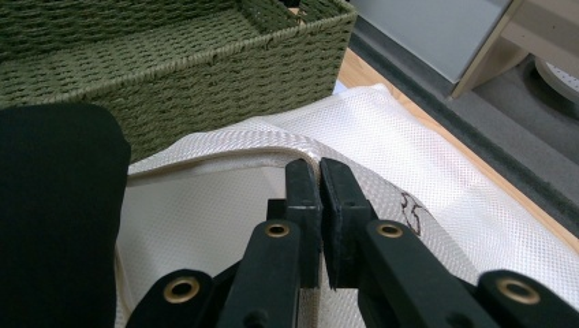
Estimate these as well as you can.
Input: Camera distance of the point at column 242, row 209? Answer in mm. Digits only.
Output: 289
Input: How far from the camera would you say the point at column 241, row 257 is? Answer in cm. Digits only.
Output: 26.3
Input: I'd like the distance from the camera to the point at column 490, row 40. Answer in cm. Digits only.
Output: 115.0
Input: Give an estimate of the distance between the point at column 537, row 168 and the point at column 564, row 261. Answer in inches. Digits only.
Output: 44.7
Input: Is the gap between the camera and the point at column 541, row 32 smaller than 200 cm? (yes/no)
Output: Yes
